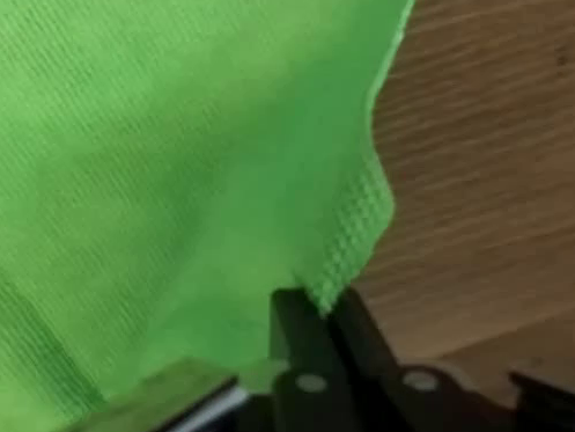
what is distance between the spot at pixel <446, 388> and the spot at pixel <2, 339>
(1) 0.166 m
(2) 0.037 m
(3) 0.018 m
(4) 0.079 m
1
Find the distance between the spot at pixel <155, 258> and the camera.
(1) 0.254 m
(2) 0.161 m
1
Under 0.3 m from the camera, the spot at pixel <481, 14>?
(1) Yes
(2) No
1
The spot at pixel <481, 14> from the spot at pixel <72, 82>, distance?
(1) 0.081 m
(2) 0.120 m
2
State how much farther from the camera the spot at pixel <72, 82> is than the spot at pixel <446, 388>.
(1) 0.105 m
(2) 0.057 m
1
